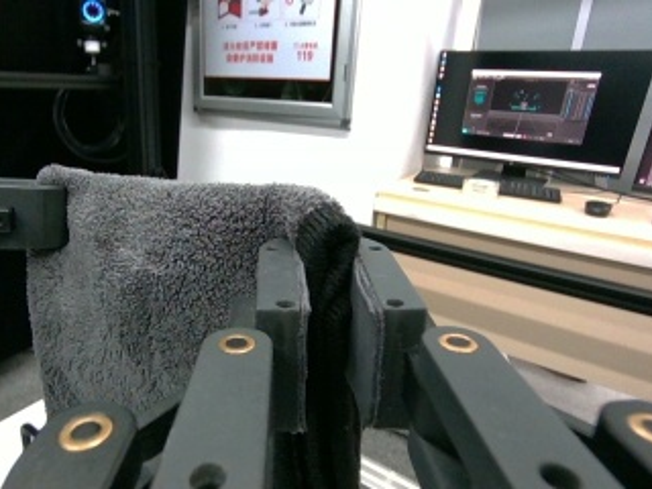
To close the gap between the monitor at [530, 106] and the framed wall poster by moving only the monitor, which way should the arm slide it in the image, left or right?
Left
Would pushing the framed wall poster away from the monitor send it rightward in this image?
No
